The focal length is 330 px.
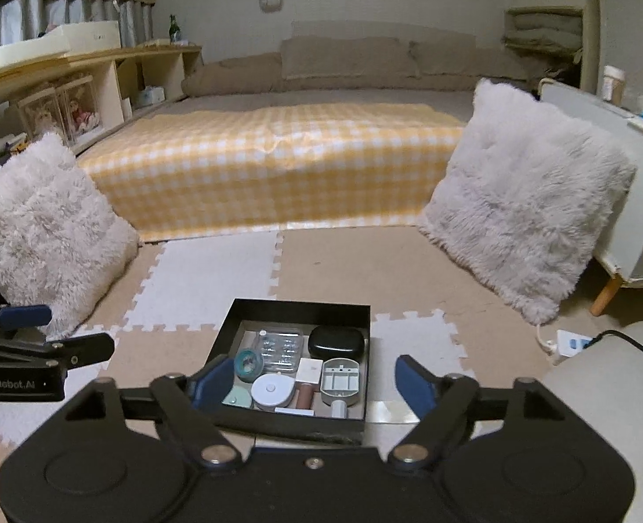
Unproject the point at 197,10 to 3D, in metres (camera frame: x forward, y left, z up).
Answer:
(1.468, 0.755, 1.562)

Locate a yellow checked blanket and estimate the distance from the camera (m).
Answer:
(275, 163), 0.626 m

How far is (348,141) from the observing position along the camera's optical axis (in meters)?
0.620

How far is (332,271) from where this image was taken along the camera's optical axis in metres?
0.618

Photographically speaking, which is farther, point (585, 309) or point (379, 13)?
point (379, 13)

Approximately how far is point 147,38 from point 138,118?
3.298 ft

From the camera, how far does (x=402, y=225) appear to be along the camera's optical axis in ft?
2.439

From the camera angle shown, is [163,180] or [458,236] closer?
[458,236]

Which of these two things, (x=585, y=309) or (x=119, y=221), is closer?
(x=585, y=309)

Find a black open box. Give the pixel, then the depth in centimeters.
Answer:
[297,306], 45.7 centimeters

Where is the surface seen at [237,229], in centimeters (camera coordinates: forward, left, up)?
(75.7, 20.0, 7.6)

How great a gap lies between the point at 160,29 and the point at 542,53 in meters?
2.373

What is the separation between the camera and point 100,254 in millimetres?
563

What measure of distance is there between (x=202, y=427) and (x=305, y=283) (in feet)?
1.756

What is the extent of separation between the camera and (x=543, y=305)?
0.470 metres

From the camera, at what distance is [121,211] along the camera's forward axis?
68.8 cm

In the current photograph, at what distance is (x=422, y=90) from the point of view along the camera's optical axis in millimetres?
1507

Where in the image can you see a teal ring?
(248, 363)

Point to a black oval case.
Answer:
(337, 341)

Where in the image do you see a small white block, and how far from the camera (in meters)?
(310, 370), 0.412 meters

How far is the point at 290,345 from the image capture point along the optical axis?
0.469 m

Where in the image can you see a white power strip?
(574,343)

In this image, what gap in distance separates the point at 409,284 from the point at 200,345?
375mm
